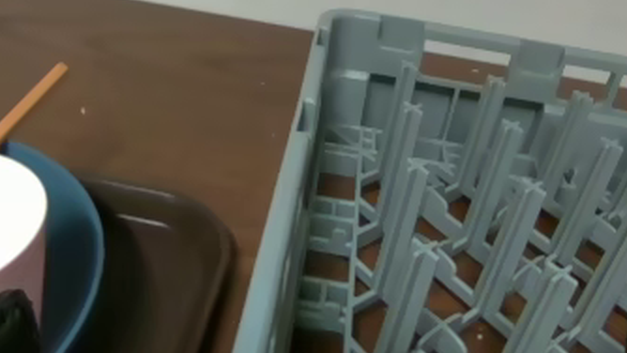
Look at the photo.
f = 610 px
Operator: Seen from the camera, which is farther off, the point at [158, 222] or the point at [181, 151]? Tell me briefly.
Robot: The point at [181, 151] is further.
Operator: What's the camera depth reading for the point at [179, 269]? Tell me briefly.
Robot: Roughly 32.6 cm.
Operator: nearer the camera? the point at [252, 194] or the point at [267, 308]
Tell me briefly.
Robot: The point at [267, 308] is closer to the camera.
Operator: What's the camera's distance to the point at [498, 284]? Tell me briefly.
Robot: 30.4 cm.
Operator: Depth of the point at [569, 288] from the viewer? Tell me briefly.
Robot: Roughly 23.2 cm from the viewpoint.
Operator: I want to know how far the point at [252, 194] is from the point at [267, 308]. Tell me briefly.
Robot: My estimate is 19.9 cm.
